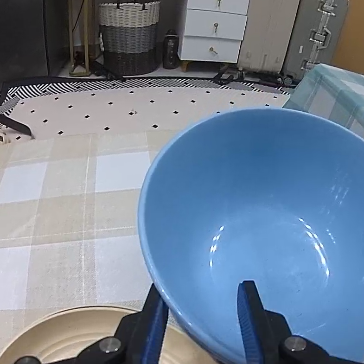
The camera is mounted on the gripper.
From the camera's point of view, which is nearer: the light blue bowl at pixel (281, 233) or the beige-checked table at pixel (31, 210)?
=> It looks like the light blue bowl is nearer.
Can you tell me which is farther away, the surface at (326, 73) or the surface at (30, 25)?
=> Probably the surface at (30, 25).
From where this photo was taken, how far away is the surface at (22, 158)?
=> Close to 395 millimetres.
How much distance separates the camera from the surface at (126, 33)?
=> It's roughly 1389 millimetres from the lens.
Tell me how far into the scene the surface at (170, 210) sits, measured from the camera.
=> Close to 159 millimetres.
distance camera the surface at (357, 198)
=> Approximately 172 millimetres.
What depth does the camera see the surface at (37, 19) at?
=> The surface at (37, 19) sits about 1179 millimetres away.
